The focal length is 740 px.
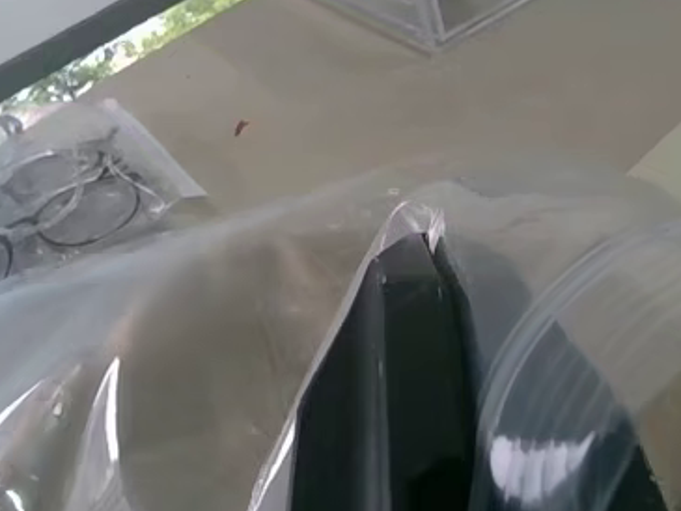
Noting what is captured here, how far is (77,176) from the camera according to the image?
39.1cm

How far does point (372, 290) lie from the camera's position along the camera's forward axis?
7.9 centimetres

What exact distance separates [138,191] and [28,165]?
0.255 ft

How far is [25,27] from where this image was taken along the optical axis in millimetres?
686

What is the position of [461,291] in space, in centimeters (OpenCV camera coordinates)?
(1.3, 0.4, 7.9)

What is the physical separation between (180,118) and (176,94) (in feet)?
0.118

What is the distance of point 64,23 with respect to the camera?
69.8 cm

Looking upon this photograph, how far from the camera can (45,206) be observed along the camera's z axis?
0.381 m

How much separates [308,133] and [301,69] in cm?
7.7

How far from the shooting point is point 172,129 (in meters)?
0.447

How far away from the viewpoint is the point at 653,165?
0.302 metres

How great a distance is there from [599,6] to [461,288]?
38.9 centimetres

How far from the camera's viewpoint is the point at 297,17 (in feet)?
1.711

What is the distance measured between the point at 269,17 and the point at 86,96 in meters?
0.143

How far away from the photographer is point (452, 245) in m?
0.091

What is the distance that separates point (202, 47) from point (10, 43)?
26.3 centimetres

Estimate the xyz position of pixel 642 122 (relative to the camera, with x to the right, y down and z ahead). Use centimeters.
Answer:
(13.7, -6.1, 32.6)

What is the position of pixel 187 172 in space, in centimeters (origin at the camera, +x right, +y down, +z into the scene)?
(-8.2, -4.5, 40.0)
